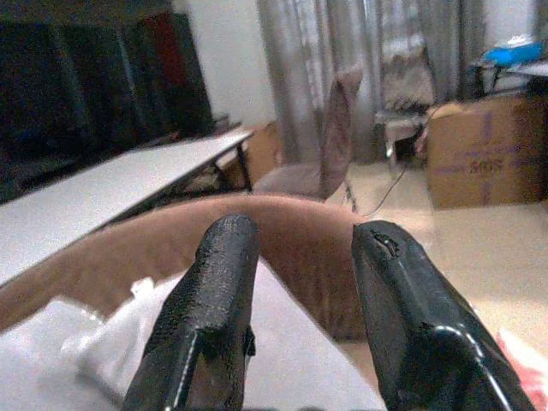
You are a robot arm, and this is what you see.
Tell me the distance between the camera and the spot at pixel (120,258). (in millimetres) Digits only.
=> 632
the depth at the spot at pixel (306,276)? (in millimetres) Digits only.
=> 728
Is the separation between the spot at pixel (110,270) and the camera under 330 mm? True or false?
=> False
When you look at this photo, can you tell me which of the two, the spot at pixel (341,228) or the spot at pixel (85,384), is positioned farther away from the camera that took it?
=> spot at pixel (341,228)
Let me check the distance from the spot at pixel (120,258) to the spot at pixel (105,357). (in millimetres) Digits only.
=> 358
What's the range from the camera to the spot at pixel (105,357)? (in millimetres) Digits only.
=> 303
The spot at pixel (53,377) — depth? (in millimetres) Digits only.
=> 300
